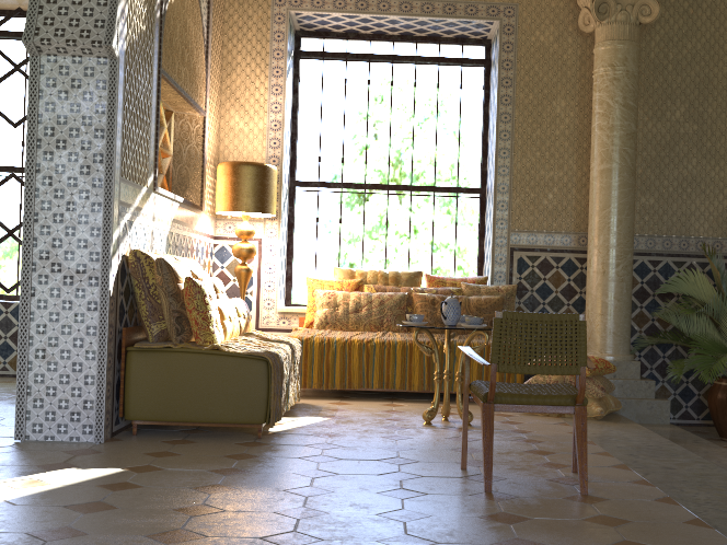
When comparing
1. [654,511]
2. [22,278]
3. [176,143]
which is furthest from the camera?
[176,143]

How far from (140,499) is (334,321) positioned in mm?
6281

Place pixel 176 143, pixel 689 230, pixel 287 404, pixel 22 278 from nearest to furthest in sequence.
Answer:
pixel 22 278, pixel 287 404, pixel 176 143, pixel 689 230

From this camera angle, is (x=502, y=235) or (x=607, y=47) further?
(x=502, y=235)

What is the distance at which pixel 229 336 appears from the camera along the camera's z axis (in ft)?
30.3

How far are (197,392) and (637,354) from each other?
6.81 metres

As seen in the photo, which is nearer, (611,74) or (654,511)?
(654,511)

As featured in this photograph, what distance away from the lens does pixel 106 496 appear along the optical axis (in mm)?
6000

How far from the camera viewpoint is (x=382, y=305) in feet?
39.7

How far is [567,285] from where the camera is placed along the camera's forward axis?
42.1 ft

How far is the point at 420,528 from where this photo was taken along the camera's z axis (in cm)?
536

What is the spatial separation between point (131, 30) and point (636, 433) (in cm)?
597

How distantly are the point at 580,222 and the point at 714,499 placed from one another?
6.91 metres

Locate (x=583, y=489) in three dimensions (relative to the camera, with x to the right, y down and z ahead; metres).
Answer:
(1.46, 1.45, 6.37)

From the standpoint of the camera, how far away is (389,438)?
8.60m

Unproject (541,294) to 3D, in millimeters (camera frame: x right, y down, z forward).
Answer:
(2379, 301, 12840)

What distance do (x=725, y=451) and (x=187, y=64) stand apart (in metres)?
6.99

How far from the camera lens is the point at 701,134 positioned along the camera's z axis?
505 inches

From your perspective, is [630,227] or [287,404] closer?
[287,404]

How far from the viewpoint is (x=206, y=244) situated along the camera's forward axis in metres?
12.3

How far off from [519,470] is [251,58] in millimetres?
7663

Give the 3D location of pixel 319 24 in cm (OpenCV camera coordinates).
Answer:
(-61, -345, 1357)

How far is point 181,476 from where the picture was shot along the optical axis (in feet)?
21.8
